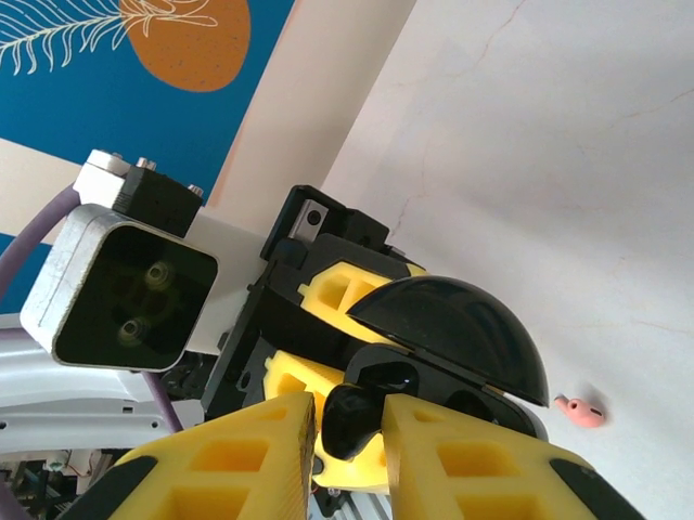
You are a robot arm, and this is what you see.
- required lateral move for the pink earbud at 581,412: right
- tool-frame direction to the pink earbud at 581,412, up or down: down
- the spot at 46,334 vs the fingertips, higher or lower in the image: higher
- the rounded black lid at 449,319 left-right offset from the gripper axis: right: 2.2 cm
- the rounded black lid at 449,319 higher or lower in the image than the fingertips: higher
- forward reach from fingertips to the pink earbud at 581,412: 13.0 cm
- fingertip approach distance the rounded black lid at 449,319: 1.2 cm
